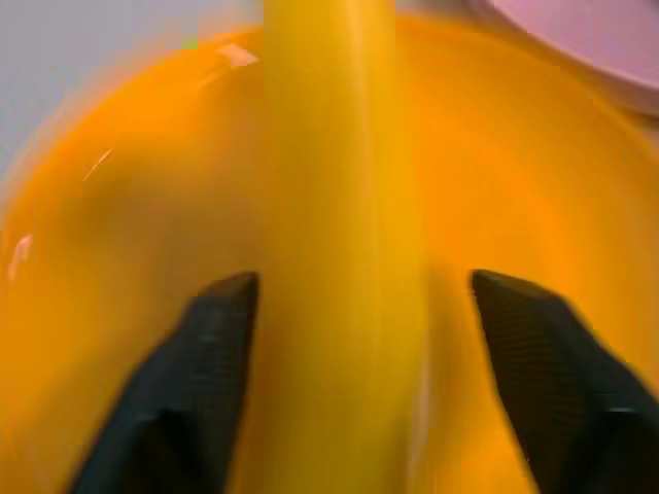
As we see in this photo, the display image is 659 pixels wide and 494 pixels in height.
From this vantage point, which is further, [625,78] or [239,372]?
[625,78]

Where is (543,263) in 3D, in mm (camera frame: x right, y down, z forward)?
(63, 4, 119)

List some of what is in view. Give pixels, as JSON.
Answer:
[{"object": "banana", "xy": [340, 258]}]

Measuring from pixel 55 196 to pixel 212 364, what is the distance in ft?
0.322

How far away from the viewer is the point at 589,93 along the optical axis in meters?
0.133

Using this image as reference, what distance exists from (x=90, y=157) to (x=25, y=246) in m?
0.034

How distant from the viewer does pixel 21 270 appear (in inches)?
4.60

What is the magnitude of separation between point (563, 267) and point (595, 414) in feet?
0.221

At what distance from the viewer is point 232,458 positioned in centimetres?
7.0

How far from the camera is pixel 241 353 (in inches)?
3.16

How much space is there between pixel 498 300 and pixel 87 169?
13.0 cm

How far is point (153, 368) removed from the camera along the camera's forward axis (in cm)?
6.4

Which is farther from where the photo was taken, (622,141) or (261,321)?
(622,141)

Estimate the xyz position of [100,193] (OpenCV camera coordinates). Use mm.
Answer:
(-74, -18, 130)

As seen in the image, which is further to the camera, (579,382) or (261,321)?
(261,321)

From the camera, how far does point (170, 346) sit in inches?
2.62

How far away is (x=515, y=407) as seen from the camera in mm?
80

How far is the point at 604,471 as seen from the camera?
63 mm
